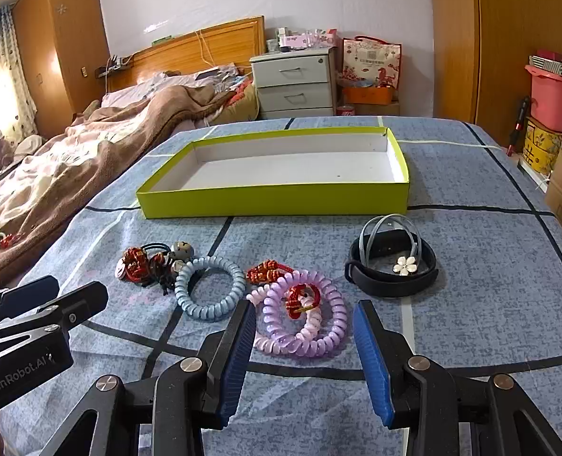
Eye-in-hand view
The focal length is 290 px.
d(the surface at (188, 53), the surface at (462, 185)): 6.7ft
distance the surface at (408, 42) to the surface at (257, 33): 3.1ft
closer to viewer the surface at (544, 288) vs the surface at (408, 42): The surface at (544, 288)
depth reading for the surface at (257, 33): 5.0ft
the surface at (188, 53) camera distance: 5.6ft
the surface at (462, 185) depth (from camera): 0.9ft
